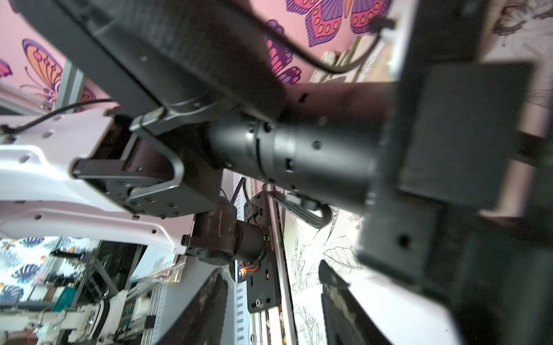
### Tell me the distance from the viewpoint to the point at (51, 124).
Roughly 12.3 cm.

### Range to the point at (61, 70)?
The point at (61, 70) sits about 40.3 cm away.

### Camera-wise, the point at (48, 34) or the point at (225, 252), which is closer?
The closer one is the point at (48, 34).

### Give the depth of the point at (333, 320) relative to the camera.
Looks like 7.2 cm.

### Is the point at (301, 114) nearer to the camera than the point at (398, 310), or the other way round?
The point at (301, 114) is in front.

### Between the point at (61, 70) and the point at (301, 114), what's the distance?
That's roughly 57.9 cm.

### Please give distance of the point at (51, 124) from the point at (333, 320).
Best guess: 18.9 cm.

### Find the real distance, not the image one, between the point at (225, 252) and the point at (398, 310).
That's roughly 22.3 cm.

